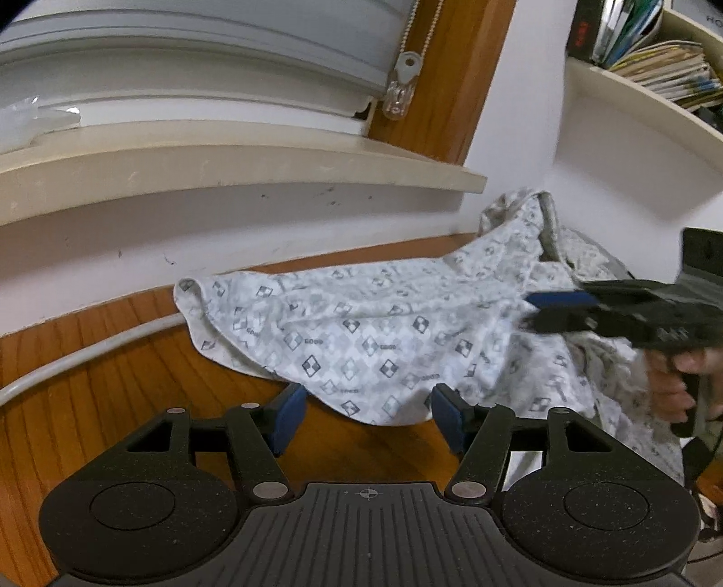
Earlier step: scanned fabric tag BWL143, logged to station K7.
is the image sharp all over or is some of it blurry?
The cloth is fairly sharp, but the gripper on the right is blurry.
How far back from the lens is the wooden table at 113,384?
Its depth is about 13.8 centimeters.
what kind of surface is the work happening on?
It's a brown surface with visible wood grain, up against a white wall.
Could you estimate how far point 481,464 is from the camera?
Roughly 7.0 centimeters from the viewpoint.
Which is the far one, point 169,387 or point 211,132?
Point 211,132 is the more distant one.
Tell me how far it is between the wooden table at 113,384 and point 177,258.
Straight line: 10.8 centimeters.
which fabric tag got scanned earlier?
The scanned fabric tag was BWL143.
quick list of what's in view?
patterned cloth, two black grippers, a hand, grey cable, white ledge, bead chain, shelf with papers
